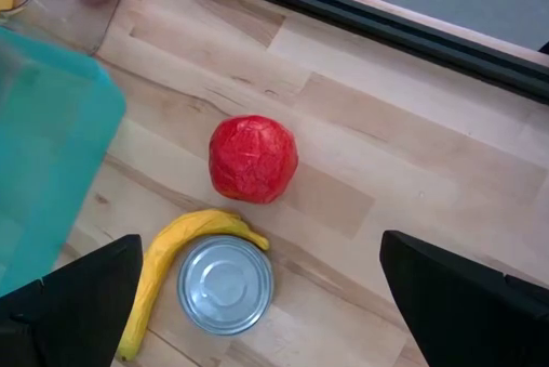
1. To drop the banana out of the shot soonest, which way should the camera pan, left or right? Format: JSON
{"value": "right"}
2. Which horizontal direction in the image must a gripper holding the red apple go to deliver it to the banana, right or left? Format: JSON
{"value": "left"}
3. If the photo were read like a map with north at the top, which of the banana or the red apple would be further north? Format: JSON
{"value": "the red apple"}
